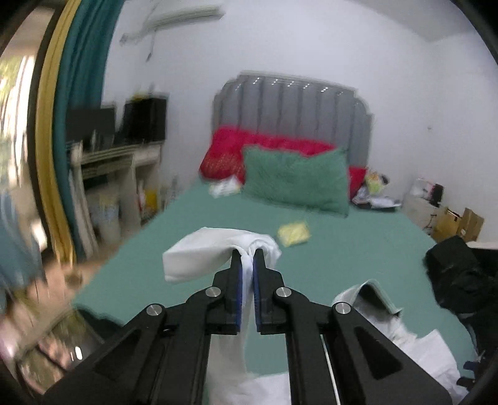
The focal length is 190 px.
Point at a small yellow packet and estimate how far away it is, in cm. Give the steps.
Pixel: (291, 234)
Opposite edges: (278, 238), (308, 229)
Size in pixels = sqrt((308 - 278)^2 + (238 - 229)^2) = 31 px
True size: about 11.9 cm
Distance from the camera = focal length * true size / size in pixels = 190 * 11.9 / 31 = 72.9 cm
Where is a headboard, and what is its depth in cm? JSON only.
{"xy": [298, 107], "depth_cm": 143.9}
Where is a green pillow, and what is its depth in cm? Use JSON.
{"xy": [277, 176], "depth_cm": 106.9}
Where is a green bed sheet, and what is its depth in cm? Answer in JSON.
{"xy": [365, 245], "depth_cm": 65.0}
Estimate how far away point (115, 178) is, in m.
1.417
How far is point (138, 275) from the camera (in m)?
0.447
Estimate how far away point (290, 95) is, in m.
1.410
